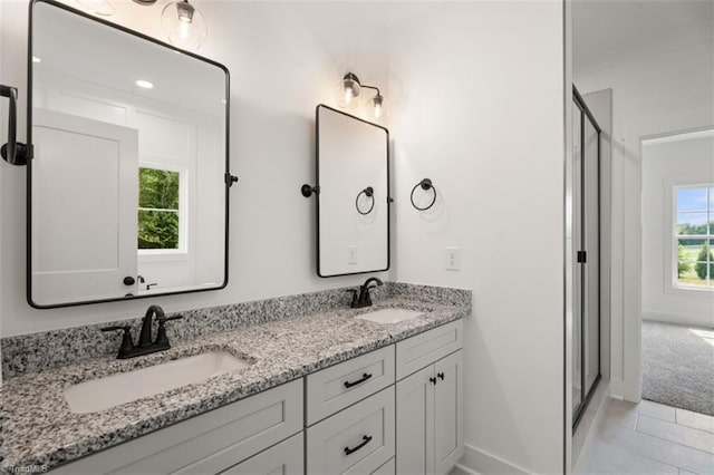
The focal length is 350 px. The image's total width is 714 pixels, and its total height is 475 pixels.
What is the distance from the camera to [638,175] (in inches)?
103

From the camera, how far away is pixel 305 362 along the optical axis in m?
1.07

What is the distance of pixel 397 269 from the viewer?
7.27 ft

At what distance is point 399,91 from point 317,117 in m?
0.70

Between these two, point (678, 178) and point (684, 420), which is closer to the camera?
point (684, 420)

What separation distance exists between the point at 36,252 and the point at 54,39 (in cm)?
66

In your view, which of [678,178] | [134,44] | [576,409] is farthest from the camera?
[678,178]

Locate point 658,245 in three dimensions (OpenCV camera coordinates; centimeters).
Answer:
(445, 12, 510)

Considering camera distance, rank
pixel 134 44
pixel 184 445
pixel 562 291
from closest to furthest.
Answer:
pixel 184 445 → pixel 134 44 → pixel 562 291

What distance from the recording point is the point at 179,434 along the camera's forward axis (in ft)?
2.65

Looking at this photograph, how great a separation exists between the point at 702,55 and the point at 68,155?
12.6 feet

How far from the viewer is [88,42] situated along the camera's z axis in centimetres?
113

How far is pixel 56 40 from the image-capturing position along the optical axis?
1.07 metres

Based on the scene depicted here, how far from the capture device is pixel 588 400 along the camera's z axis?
7.85 ft

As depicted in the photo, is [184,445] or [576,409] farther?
[576,409]

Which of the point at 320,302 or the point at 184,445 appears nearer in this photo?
the point at 184,445

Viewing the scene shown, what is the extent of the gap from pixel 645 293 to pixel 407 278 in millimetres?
5085

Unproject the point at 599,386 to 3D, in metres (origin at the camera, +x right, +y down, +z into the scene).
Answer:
(1.88, 1.15, 2.68)

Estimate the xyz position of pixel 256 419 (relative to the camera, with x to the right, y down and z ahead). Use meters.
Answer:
(-0.28, 0.50, 0.95)

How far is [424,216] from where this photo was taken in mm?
2080

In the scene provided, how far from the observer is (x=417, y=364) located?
1.52m

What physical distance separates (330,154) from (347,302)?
838mm

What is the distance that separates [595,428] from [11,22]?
3349mm
